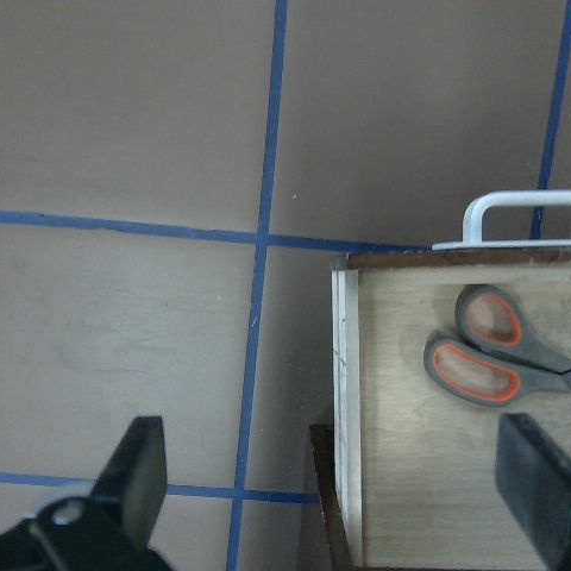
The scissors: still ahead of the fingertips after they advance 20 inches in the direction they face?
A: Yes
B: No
B: No

